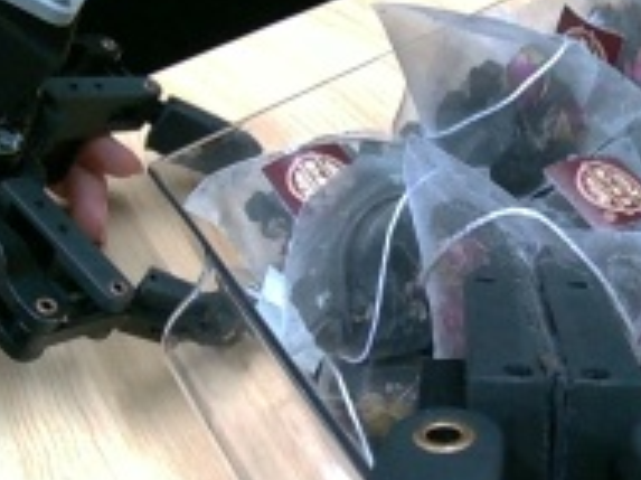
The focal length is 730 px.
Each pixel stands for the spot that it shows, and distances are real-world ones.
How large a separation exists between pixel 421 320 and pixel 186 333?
0.108 m

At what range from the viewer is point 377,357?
148 mm

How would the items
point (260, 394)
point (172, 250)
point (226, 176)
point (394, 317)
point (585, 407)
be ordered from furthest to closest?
point (172, 250), point (260, 394), point (226, 176), point (394, 317), point (585, 407)

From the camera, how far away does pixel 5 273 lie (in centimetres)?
21.2

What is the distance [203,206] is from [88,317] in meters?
0.069

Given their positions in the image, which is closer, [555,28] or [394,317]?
[394,317]

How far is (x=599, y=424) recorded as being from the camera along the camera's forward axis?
0.076 m

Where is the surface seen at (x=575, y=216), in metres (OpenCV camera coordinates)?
(0.047, -0.004, 0.129)

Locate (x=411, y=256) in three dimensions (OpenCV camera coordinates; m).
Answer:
(0.019, 0.003, 0.147)

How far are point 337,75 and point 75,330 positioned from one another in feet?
0.654

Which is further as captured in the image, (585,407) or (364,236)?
(364,236)

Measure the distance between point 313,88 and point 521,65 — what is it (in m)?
0.215

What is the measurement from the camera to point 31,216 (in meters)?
0.225

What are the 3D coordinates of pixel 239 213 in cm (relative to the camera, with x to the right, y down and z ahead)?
(-1.7, -0.6, 17.3)

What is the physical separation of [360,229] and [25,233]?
11.8cm

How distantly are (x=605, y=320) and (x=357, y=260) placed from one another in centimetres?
6.5

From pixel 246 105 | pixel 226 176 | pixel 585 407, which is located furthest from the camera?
pixel 246 105

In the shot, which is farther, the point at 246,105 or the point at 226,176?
the point at 246,105

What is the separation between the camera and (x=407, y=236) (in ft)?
0.477

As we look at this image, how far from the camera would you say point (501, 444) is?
0.228 feet

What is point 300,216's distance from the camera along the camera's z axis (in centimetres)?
16.0

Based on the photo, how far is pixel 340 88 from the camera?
359mm

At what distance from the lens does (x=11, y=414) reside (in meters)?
0.259
